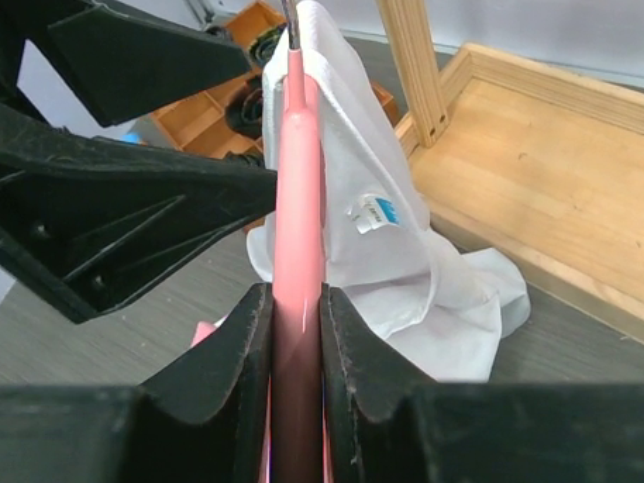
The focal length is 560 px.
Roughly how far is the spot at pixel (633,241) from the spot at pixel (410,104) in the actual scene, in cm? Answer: Roughly 27.9 centimeters
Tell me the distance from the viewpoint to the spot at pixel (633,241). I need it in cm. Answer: Roughly 58.0 centimeters
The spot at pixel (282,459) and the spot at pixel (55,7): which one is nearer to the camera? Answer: The spot at pixel (282,459)
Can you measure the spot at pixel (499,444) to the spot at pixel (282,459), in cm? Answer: Roughly 8.8 centimeters
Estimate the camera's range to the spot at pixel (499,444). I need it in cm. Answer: Roughly 3.2 centimeters
